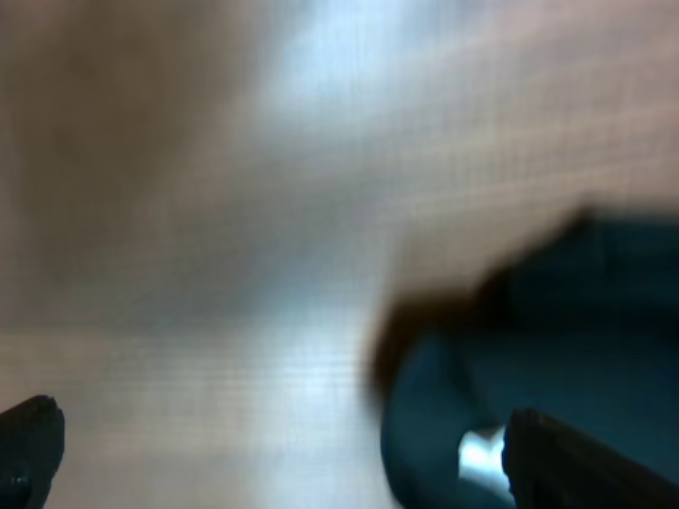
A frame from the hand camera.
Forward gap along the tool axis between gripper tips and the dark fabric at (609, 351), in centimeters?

Roughly 8.5 centimeters.

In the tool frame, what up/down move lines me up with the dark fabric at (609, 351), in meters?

Shift 0.047 meters down.

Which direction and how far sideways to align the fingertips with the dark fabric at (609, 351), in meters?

0.136 meters to the right, roughly.

